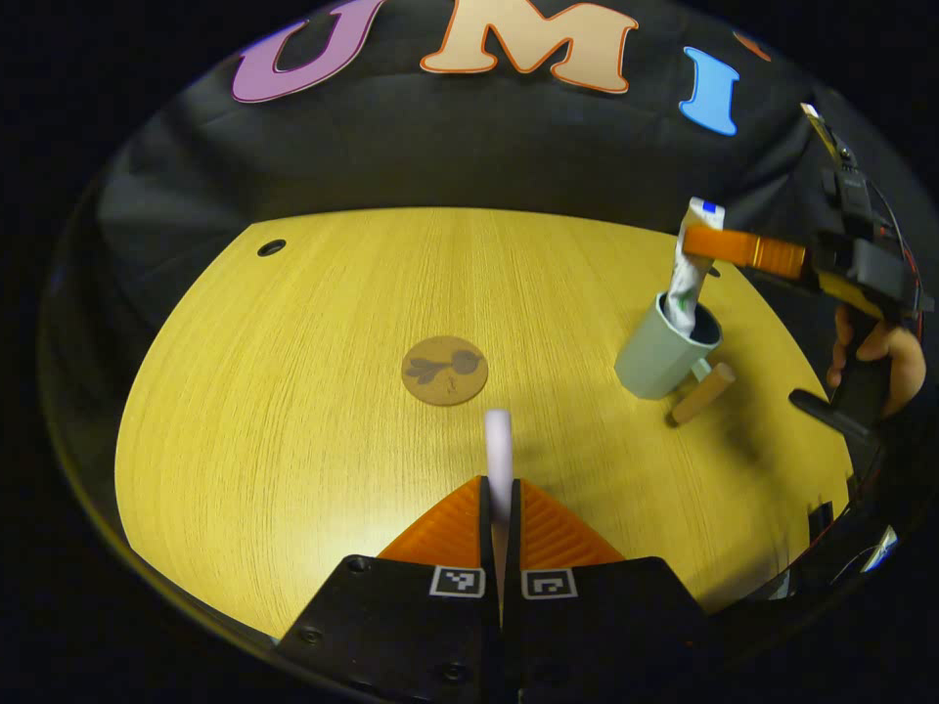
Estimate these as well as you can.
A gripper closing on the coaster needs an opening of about 3 inches.
